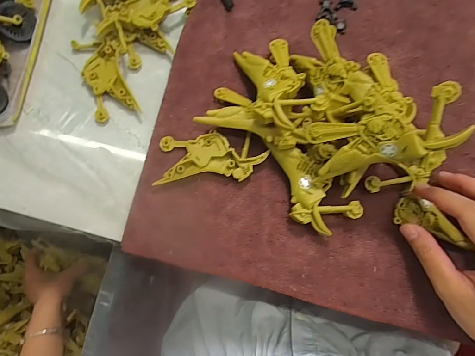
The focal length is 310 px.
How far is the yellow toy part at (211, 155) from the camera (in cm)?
29.1
